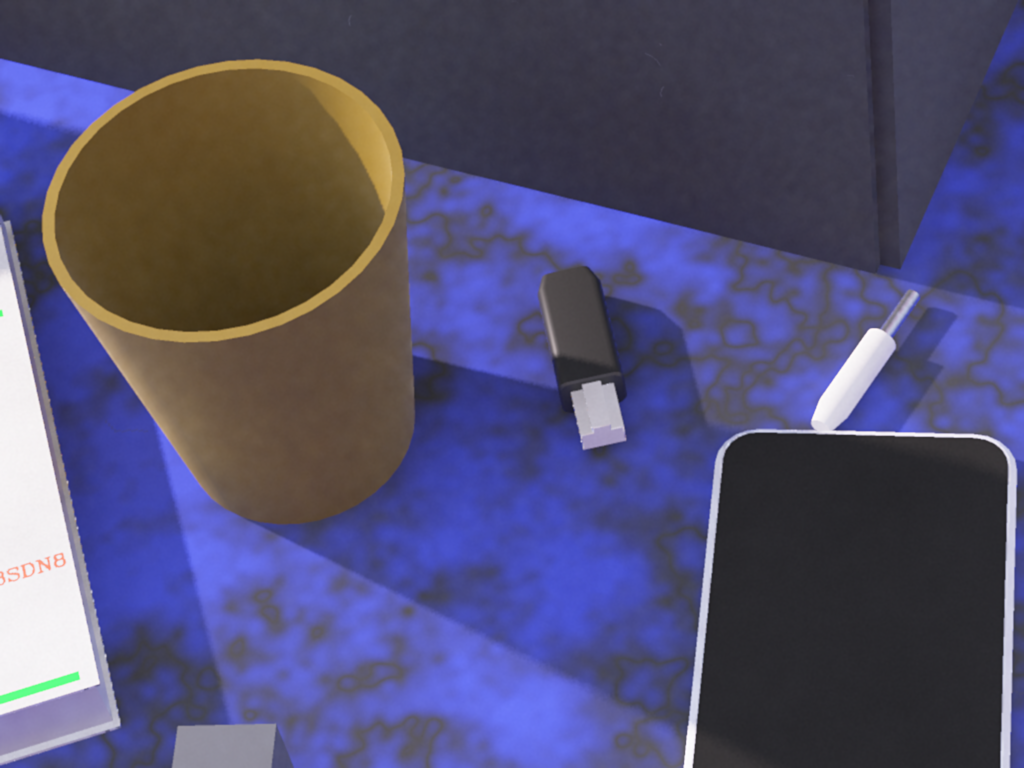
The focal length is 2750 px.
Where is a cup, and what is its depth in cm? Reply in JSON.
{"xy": [244, 245], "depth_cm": 74.1}
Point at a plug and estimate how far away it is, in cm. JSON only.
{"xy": [861, 368], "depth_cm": 72.9}
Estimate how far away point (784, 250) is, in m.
0.766
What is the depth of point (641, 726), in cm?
68.3
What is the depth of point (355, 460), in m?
0.716
